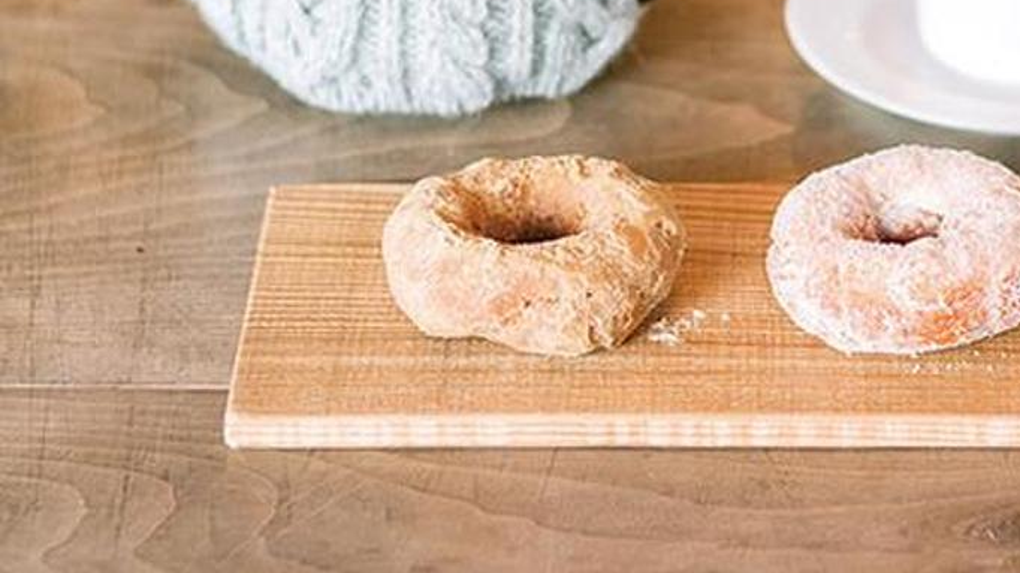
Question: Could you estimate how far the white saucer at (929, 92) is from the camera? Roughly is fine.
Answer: ~120 cm.

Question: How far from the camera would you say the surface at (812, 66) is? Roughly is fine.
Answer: ~122 cm.

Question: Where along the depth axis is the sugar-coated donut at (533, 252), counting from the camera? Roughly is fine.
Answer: ~106 cm.

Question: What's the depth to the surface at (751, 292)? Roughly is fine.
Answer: ~109 cm.

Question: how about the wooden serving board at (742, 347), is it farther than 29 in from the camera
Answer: Yep.

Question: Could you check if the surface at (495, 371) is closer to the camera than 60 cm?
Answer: Nope.

